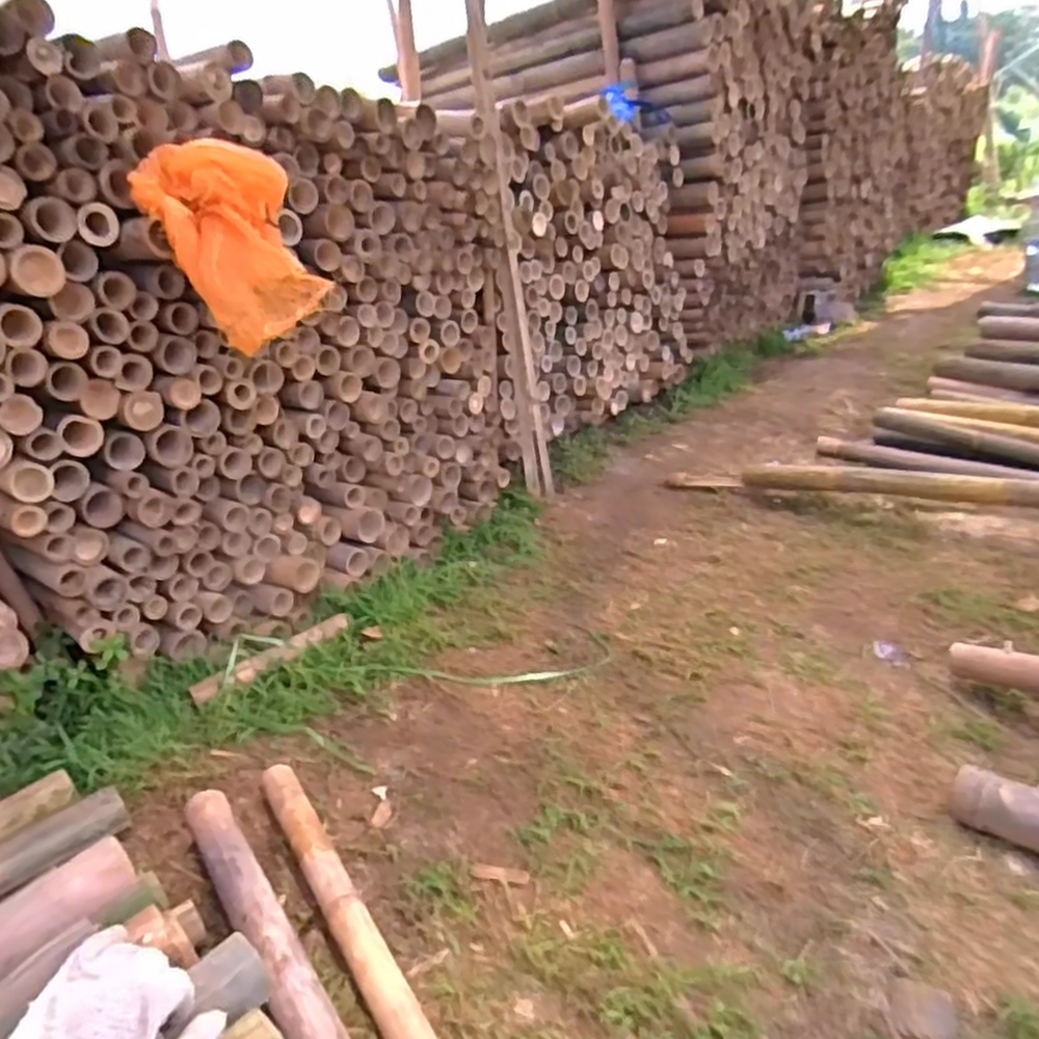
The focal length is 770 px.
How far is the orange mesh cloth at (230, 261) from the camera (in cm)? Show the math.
Opposite edges: (159, 145), (286, 333)
Real size ≈ 42.2 cm
Apparent size = √((286 − 159)² + (333 − 145)²) = 227 px
Depth = focal length × real size ÷ apparent size = 770 × 42.2 ÷ 227 = 143.1 cm
